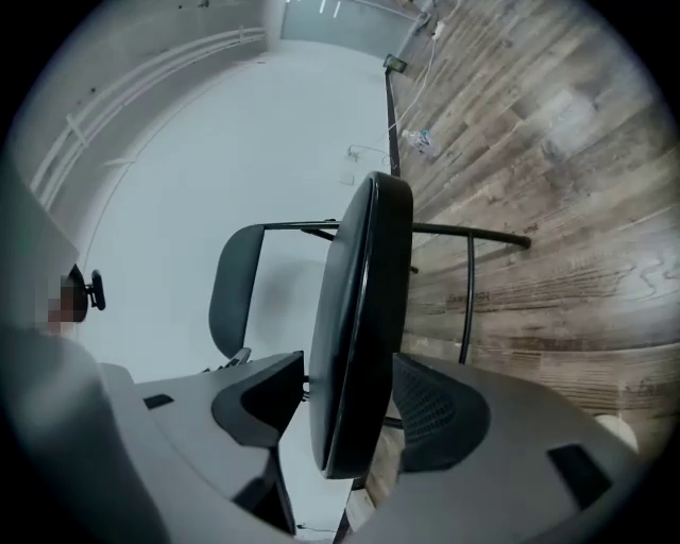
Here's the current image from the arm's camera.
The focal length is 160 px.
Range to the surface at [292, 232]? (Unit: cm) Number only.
72.7
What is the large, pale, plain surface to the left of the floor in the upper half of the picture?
It is a white wall.
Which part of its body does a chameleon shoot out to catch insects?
A chameleon shoots out its long, sticky tongue to catch insects.
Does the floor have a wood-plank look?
Yes, the floor has a wood-plank pattern.
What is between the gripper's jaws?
The black padded seat of a chair.
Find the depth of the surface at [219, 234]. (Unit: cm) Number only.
64.9
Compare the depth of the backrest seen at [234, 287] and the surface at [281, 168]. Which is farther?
surface at [281, 168]
